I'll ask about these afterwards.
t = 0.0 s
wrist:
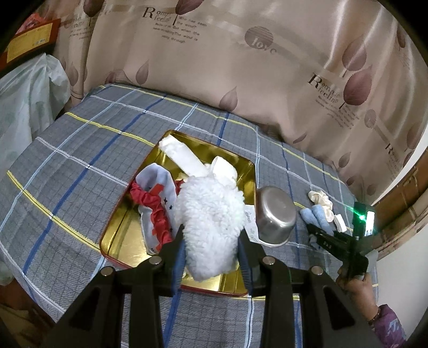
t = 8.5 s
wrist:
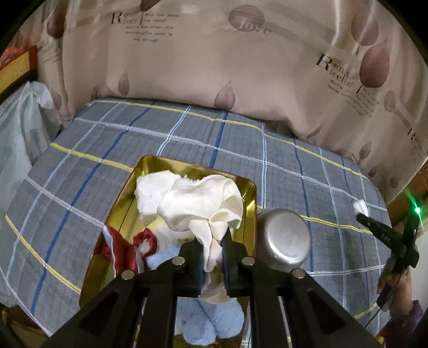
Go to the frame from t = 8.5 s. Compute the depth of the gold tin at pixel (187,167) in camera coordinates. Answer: 23.7 centimeters.
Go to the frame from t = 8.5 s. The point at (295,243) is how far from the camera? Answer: 19.6 centimeters.
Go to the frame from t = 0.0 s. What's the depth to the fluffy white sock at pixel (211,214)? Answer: 10.5 centimeters.
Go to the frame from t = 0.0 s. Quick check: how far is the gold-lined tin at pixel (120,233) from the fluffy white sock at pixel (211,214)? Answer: 15.2 centimeters.
